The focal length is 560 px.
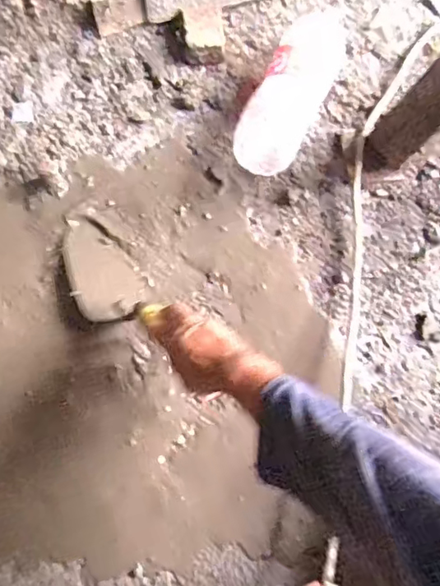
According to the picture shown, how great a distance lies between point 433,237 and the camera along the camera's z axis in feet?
2.57

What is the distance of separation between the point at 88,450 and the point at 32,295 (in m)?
0.21

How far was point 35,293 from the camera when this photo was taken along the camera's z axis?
730 mm

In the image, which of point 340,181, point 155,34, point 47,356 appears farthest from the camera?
point 155,34

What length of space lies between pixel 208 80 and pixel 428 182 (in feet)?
1.22

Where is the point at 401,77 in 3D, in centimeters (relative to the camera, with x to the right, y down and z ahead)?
(28.9, -34.4, 88.7)

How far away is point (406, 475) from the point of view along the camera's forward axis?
36.5cm

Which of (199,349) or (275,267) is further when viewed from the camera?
(275,267)

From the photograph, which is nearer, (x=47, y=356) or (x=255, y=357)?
(x=255, y=357)

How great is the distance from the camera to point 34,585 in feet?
2.01

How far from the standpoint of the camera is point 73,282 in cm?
71.8

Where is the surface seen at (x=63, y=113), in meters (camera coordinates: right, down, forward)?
(-0.239, -0.275, 0.835)

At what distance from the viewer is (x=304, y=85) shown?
84.5 centimetres

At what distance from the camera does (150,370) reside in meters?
0.70

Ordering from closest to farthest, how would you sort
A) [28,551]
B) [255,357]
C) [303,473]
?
1. [303,473]
2. [255,357]
3. [28,551]

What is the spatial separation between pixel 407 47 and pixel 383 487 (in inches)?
30.95

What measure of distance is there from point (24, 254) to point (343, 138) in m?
0.50

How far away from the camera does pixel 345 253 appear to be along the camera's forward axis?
30.07 inches

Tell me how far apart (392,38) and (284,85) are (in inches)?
9.98

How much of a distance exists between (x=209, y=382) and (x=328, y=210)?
36.4cm

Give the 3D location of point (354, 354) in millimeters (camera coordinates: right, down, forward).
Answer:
(169, 76, 715)

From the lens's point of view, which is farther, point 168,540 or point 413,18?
point 413,18

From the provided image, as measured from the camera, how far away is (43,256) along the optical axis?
29.34 inches
